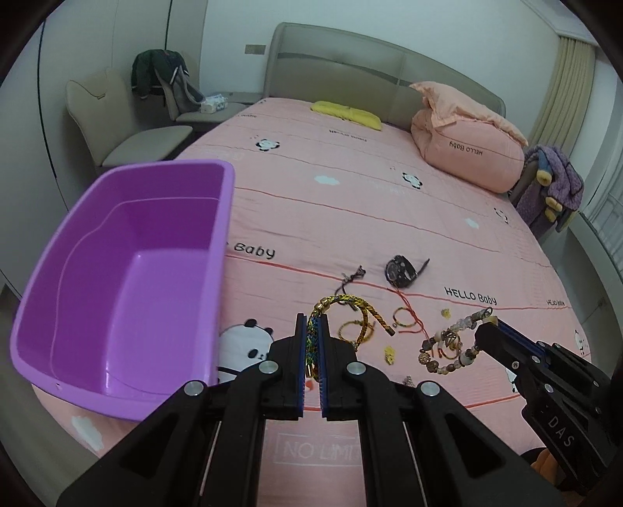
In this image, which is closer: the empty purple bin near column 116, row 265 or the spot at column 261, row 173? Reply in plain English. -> The empty purple bin near column 116, row 265, by the look of it.
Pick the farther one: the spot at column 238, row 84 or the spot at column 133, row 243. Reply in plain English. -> It would be the spot at column 238, row 84.
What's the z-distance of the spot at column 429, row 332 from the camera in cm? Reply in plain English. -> Looks like 40.9cm.
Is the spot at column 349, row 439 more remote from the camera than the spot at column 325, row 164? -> No
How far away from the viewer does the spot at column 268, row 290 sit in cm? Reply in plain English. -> Approximately 40.8cm.
